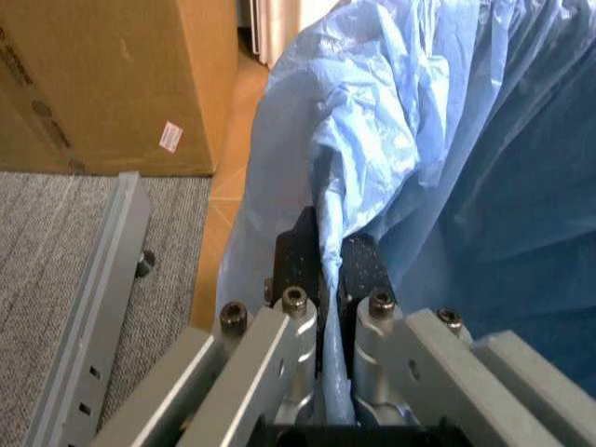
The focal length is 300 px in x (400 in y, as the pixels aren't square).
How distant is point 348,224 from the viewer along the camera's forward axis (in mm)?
112

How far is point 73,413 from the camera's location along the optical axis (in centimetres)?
31.7

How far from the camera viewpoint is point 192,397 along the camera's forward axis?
73mm

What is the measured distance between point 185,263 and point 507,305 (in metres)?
0.45

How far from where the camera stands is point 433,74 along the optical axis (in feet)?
0.44

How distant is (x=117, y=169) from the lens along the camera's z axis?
57.8cm

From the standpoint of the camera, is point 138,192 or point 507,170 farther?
point 138,192

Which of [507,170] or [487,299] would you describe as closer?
[507,170]

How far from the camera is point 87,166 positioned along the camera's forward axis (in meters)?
0.57

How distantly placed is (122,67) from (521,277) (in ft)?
1.73

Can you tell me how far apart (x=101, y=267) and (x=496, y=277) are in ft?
1.43

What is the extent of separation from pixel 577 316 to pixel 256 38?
744 millimetres

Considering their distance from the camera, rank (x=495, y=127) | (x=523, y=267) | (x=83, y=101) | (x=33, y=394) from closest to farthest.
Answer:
(x=495, y=127), (x=523, y=267), (x=33, y=394), (x=83, y=101)

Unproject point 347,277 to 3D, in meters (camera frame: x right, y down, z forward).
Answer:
(0.017, 0.013, 0.098)

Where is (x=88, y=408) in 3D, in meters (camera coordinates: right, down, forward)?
(-0.236, 0.157, 0.343)

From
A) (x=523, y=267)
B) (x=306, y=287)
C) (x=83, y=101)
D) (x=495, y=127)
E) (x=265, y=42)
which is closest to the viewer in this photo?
(x=306, y=287)

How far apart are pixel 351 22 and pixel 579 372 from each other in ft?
0.78

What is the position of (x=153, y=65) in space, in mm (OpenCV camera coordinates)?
(-215, -180, 454)

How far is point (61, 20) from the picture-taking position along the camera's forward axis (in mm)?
408

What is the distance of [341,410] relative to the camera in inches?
3.66

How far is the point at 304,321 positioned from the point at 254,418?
0.03 m

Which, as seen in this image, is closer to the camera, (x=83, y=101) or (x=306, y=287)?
(x=306, y=287)

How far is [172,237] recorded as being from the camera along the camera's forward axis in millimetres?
532
